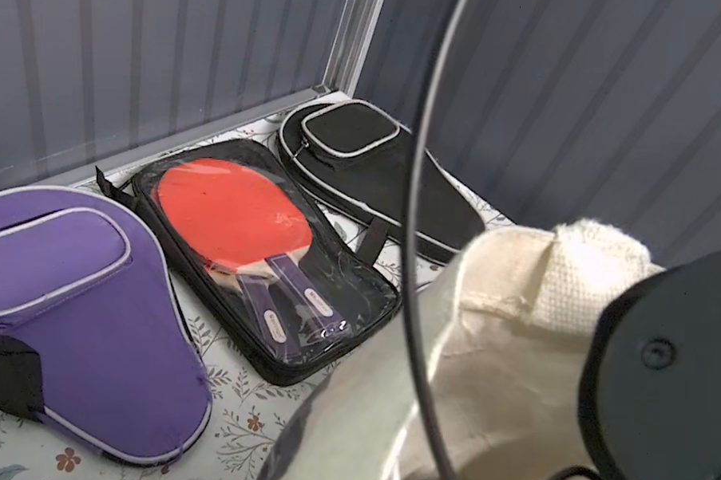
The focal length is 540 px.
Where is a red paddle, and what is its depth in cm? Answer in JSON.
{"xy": [230, 211], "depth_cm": 54.2}
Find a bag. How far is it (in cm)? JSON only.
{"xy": [38, 288], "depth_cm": 44.1}
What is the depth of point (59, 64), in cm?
49.5
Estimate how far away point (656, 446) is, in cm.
10.4
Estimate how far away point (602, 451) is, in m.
0.113
